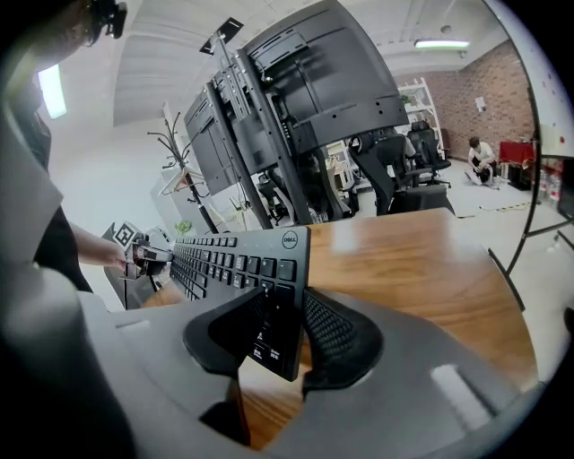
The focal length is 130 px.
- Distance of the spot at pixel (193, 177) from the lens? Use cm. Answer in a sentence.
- Looking through the camera, the spot at pixel (193, 177) is about 92 centimeters away.
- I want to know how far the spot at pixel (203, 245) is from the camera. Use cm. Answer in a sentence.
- Along the camera's viewing axis, the spot at pixel (203, 245) is 16 centimeters out.
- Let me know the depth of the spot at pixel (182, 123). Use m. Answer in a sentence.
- The spot at pixel (182, 123) has a depth from the camera of 1.40 meters.
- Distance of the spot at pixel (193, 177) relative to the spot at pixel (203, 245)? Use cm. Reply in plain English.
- Straight-line distance, the spot at pixel (203, 245) to the spot at pixel (193, 177): 109 centimeters.
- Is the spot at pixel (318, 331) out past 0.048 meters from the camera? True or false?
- True.
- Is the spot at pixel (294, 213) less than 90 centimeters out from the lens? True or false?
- False.
